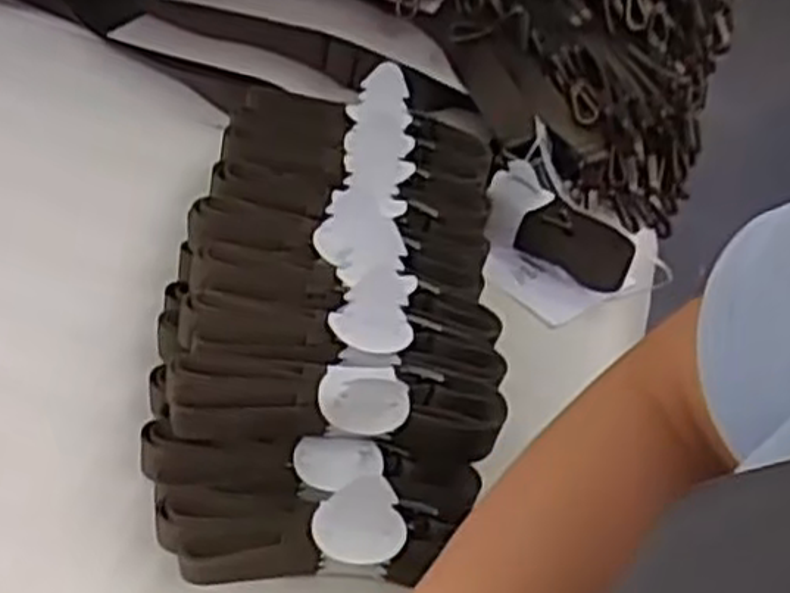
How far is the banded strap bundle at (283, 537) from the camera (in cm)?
54.9
